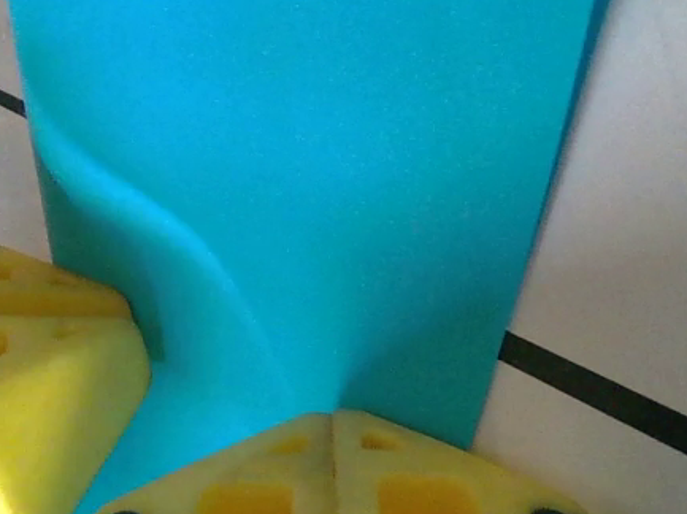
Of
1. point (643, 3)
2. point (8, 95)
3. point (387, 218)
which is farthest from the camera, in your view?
point (8, 95)

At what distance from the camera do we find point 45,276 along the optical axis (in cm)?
12.3

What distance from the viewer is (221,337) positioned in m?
0.11

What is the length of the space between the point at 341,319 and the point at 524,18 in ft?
0.15

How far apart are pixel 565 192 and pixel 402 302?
1.02 inches

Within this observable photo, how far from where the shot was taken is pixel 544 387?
2.97 inches

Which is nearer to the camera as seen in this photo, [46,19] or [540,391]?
[540,391]

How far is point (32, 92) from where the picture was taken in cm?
12.9

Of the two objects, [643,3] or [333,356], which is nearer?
[643,3]

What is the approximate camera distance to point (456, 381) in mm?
82

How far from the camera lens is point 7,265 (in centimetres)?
12.6

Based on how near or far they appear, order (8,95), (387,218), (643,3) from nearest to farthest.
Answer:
(643,3) < (387,218) < (8,95)

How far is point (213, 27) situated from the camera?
93 millimetres

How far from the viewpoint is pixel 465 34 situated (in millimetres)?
71

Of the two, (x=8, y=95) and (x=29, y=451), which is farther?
(x=8, y=95)

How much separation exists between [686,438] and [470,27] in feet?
0.16

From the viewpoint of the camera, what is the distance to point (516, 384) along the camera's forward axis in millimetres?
78

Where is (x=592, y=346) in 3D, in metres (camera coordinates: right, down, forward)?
(0.028, 0.010, 0.071)

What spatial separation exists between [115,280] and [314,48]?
0.224 feet

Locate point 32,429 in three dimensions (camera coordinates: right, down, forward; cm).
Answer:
(-4.6, 2.5, 9.2)

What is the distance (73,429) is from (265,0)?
73 mm

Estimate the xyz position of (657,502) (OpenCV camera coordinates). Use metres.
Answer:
(0.034, 0.026, 0.070)

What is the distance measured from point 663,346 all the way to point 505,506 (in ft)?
0.08
